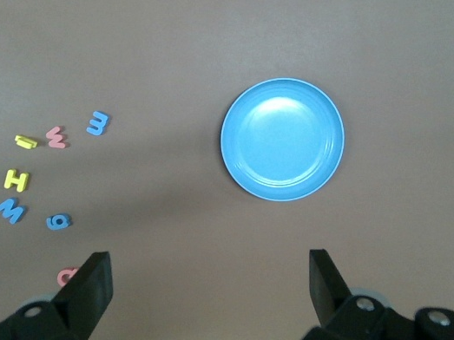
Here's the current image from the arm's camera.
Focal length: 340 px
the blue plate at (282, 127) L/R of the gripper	Right.
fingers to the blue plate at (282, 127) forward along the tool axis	39.4 cm.
